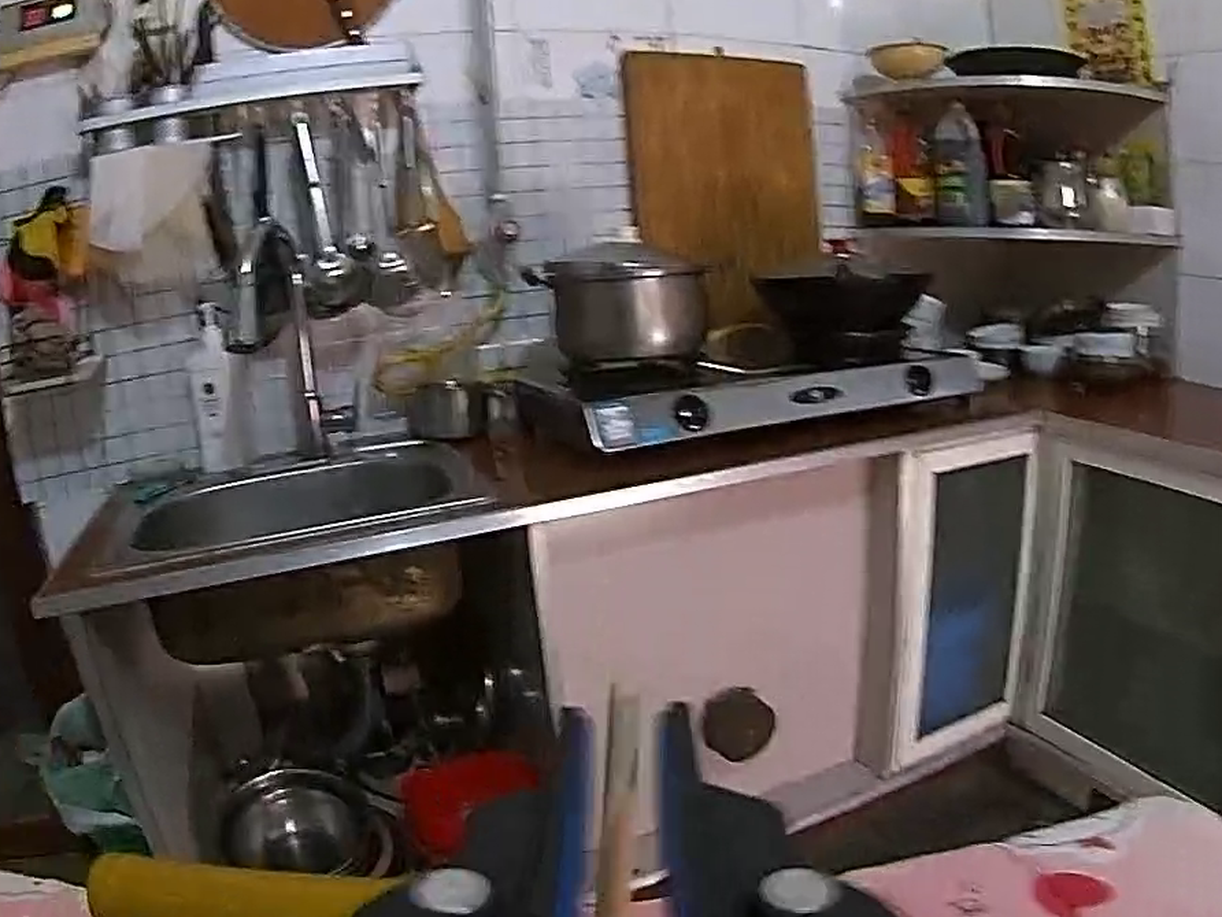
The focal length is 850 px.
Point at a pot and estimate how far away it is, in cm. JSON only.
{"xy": [626, 303], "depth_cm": 118.5}
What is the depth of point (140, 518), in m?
1.07
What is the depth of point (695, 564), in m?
1.18
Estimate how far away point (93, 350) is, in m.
1.23
